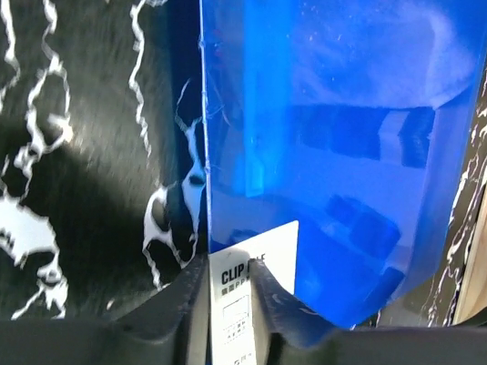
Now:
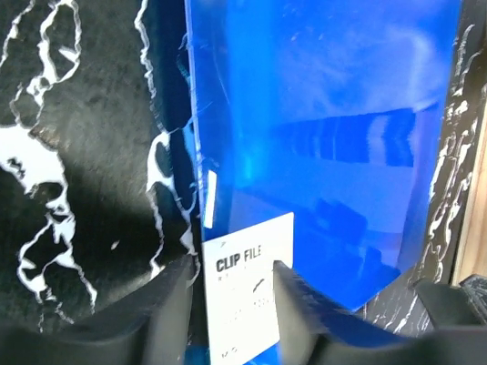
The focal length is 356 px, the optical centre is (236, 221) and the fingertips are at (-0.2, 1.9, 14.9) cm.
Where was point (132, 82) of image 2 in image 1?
[127, 142]
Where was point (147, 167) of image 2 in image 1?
[144, 225]
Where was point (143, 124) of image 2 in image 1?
[139, 182]
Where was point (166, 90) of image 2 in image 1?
[163, 146]
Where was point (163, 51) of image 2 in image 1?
[159, 108]
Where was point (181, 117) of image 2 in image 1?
[180, 171]
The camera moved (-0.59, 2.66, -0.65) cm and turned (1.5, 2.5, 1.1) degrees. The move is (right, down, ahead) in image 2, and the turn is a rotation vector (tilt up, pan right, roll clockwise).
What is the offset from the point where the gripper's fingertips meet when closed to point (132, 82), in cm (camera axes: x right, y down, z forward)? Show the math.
In image 1: (127, 142)
Lens distortion: small
Without the rotation = (127, 142) rotated by (-1.5, -2.5, -1.1) degrees = (109, 153)
Disparity in y = 153 − 82 = 71 px
Pixels from centre = 153 − 221 = -68 px
Depth = (focal length × move down − pixels from centre × move ahead) / disparity = (356 × 2.66 − (-68) × (-0.65)) / 71 = (946.96 − 44.2) / 71 = 902.76 / 71 = 12.7 cm
Right of the camera = (x − centre x) × depth / focal length = (132 − 236) × 12.7 / 356 = -3.7 cm
Down from the camera = (y − centre y) × depth / focal length = (82 − 221) × 12.7 / 356 = -5.0 cm
From the fingertips = (right, down, depth) − fingertips = (-3.7, -5.0, 12.7) − (-0.2, 1.9, 14.9) = (-3.5, -6.9, -2.2) cm
Is that point where the fingertips would close? no
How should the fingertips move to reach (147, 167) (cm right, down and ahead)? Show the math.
In image 1: (144, 225)
Lens distortion: small
Without the rotation = (144, 225) rotated by (-1.5, -2.5, -1.1) degrees = (127, 236)
Disparity in y = 236 − 167 = 69 px
Pixels from centre = 236 − 221 = 15 px
Depth = (focal length × move down − pixels from centre × move ahead) / disparity = (356 × 2.66 − 15 × (-0.65)) / 69 = (946.96 − (-9.75)) / 69 = 956.71 / 69 = 13.9 cm
Right of the camera = (x − centre x) × depth / focal length = (147 − 236) × 13.9 / 356 = -3.5 cm
Down from the camera = (y − centre y) × depth / focal length = (167 − 221) × 13.9 / 356 = -2.1 cm
From the fingertips = (right, down, depth) − fingertips = (-3.5, -2.1, 13.9) − (-0.2, 1.9, 14.9) = (-3.3, -4.0, -1.0) cm
Is that point where the fingertips would close? no
